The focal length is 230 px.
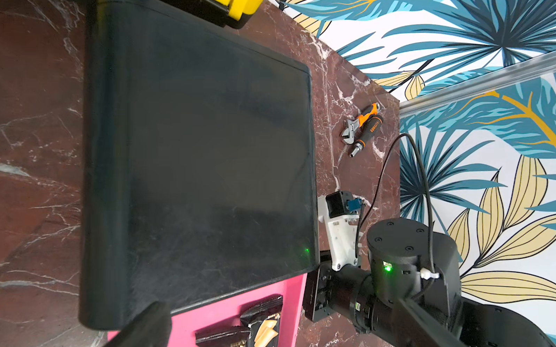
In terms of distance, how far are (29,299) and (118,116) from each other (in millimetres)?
233

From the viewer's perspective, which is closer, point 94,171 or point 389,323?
point 94,171

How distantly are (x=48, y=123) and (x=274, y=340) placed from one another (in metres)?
0.334

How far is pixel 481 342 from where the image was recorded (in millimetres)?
189

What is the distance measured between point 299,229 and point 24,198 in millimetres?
279

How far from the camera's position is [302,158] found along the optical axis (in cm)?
22.4

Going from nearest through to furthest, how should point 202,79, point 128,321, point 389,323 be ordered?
point 128,321, point 202,79, point 389,323

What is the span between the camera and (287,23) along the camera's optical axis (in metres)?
0.492

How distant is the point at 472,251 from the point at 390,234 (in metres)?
0.570

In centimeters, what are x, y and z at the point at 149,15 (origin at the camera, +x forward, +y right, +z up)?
(15.3, -8.2, 9.5)

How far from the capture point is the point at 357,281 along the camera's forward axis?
270 millimetres

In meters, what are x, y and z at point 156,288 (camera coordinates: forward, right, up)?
(0.142, -0.074, -0.065)

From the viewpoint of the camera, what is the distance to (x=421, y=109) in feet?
2.486

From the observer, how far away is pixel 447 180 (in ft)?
2.226

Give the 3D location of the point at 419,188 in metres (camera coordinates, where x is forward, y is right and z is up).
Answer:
(0.734, 0.447, -0.046)

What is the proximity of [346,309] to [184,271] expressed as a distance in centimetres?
20.3

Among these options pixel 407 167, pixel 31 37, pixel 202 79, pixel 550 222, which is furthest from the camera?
pixel 407 167

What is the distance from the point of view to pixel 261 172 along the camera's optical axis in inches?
7.66

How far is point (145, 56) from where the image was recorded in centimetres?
15.1

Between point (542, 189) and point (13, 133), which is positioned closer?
point (13, 133)

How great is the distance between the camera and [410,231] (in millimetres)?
222

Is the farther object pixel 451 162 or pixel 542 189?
pixel 451 162

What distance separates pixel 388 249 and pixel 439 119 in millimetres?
696
